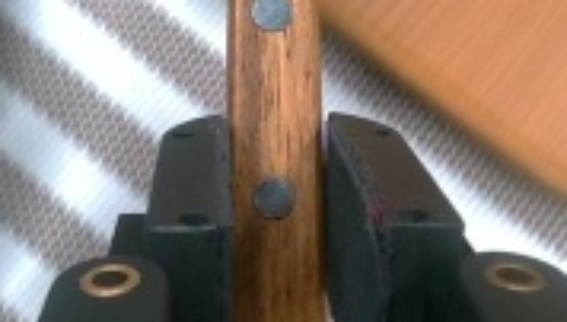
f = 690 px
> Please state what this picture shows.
The picture shows a brown wooden piece with two round grey rivets positioned between the black jaws of a gripper, above a striped surface.
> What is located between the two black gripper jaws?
A wooden piece with round grey rivets is between the jaws.
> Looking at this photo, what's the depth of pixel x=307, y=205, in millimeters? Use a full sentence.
Pixel x=307, y=205 sits 105mm from the camera.
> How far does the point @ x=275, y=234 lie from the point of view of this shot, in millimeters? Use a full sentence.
The camera depth at the point @ x=275, y=234 is 103mm.
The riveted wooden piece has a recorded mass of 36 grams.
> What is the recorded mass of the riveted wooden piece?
36 grams
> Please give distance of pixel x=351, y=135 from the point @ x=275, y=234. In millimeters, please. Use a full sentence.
From pixel x=351, y=135 to the point @ x=275, y=234 it is 20mm.
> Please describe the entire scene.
Two black gripper jaws stand on either side of an upright wooden piece that resembles a handle and bears round grey rivets. Beneath them is a surface with light and grey-brown textured stripes. A smooth orange-brown object with a curved edge occupies the upper right corner.
